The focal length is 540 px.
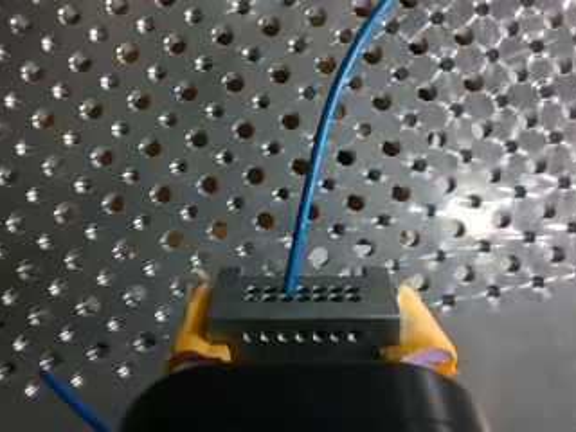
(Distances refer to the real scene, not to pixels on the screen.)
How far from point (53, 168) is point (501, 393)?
21.4 centimetres

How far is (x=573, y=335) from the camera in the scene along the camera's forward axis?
0.769ft

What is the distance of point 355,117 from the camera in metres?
0.232

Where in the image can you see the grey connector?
[303, 305]

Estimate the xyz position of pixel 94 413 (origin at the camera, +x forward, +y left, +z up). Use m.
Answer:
(0.228, 0.082, -0.083)

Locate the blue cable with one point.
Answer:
(319, 153)

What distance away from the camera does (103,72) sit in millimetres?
229

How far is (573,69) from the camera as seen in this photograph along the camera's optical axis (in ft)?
0.772

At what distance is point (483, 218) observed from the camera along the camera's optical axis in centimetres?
23.4

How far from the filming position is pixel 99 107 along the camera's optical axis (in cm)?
23.1

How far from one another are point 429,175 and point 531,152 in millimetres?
46

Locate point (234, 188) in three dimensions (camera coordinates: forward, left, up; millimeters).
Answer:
(230, 23, 12)

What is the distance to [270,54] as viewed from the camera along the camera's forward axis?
0.231m

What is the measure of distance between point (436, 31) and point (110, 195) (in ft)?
0.507

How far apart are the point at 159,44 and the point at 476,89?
0.447 feet

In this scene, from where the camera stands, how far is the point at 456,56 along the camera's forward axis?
0.767 ft
